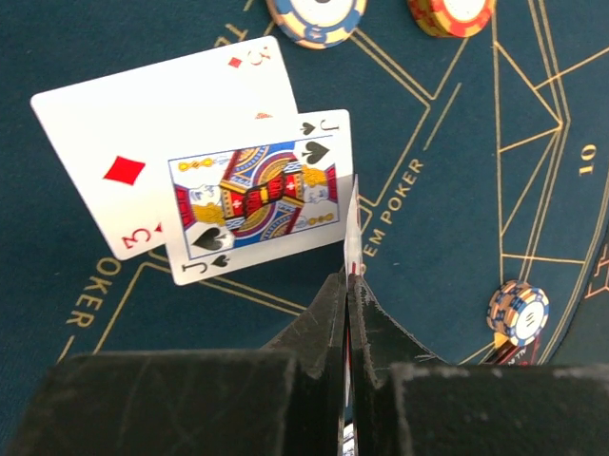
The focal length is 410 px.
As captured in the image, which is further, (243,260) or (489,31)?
(489,31)

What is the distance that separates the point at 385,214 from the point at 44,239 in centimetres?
14.8

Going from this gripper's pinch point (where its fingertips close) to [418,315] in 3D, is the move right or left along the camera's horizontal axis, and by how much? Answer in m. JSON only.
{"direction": "right", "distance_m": 0.055}

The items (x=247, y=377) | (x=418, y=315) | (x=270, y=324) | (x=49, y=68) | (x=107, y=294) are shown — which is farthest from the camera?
(x=418, y=315)

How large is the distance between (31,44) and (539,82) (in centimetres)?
24.9

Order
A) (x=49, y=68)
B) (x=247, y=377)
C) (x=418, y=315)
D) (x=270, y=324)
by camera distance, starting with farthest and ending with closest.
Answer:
(x=418, y=315) > (x=270, y=324) > (x=49, y=68) > (x=247, y=377)

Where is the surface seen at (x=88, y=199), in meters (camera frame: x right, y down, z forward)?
(-0.077, -0.010, 0.158)

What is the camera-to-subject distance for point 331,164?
19.4 centimetres

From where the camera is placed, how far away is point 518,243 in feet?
0.89

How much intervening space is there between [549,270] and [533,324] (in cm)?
5.1

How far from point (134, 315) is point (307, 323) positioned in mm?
107

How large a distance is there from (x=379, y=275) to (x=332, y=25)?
126 millimetres

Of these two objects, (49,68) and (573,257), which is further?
(573,257)

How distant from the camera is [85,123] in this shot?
0.15 meters

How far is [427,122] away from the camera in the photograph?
0.21 meters

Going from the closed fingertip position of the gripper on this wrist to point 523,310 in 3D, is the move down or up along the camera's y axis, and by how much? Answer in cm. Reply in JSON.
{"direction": "down", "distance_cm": 2.7}

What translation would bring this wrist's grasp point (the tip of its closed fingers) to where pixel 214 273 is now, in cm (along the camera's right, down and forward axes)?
(-5.4, -0.8, 3.8)

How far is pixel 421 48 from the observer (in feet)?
0.65

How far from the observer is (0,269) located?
0.502 ft

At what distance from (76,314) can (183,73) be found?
100 mm

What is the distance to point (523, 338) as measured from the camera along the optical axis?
270 millimetres

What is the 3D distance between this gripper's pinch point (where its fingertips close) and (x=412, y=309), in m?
0.11

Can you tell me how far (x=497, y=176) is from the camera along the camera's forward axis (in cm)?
24.3

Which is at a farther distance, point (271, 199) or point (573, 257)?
point (573, 257)

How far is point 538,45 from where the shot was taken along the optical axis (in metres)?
0.23

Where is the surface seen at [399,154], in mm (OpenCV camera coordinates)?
(49, -38, 209)

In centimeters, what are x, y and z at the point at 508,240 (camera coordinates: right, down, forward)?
(13.8, 0.9, 26.5)
